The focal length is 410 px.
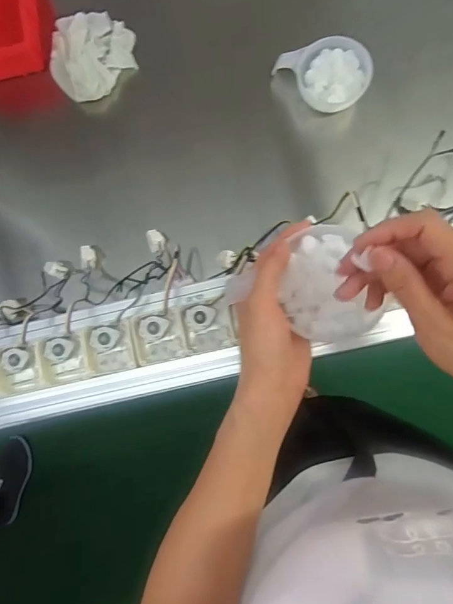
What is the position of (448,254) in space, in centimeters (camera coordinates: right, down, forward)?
(13.0, -2.8, 24.5)

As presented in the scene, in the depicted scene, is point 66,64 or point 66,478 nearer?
point 66,64

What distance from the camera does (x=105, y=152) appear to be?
92.5 centimetres

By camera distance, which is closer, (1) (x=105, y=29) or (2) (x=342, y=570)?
(2) (x=342, y=570)

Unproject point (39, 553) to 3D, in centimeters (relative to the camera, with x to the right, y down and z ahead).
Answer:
(-55.6, 74.8, 120.5)

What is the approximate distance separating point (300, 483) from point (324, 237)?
26.5 cm

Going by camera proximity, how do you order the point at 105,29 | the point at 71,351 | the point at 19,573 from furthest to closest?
the point at 19,573 > the point at 105,29 > the point at 71,351

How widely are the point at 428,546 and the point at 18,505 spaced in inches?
52.50

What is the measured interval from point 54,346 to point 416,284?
0.351 meters

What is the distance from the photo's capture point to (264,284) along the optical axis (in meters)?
0.312

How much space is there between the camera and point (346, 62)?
0.568 meters

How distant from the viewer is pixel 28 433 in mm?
1265

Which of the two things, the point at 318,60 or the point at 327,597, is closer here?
the point at 327,597

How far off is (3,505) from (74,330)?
3.589 feet

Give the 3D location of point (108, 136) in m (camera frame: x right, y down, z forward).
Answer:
(-0.270, -0.379, 0.922)

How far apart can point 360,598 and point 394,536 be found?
42mm

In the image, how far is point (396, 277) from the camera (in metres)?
0.264

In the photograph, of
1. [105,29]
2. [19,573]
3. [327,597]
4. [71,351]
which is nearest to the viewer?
[327,597]

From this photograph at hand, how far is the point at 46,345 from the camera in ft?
1.406

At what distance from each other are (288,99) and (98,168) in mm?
499

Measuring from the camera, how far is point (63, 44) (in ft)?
1.943

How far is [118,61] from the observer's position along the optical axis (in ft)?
1.983

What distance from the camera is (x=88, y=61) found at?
58.5 cm
